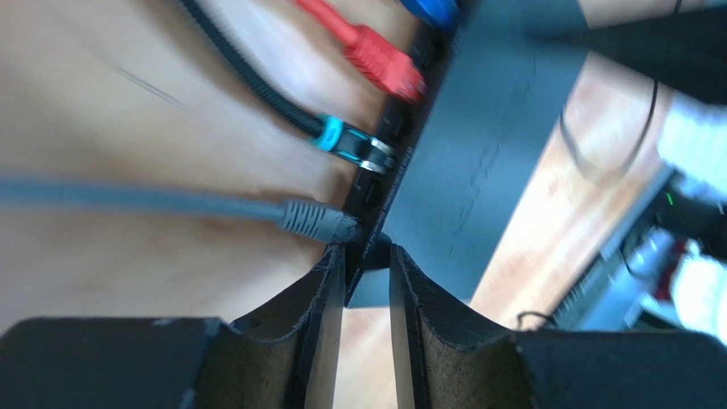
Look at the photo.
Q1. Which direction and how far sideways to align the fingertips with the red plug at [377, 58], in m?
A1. 0.003 to the right

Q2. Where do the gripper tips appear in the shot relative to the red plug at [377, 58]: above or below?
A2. below

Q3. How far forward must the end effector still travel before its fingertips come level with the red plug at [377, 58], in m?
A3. 0.039

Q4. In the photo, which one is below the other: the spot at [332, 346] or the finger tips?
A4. the spot at [332, 346]

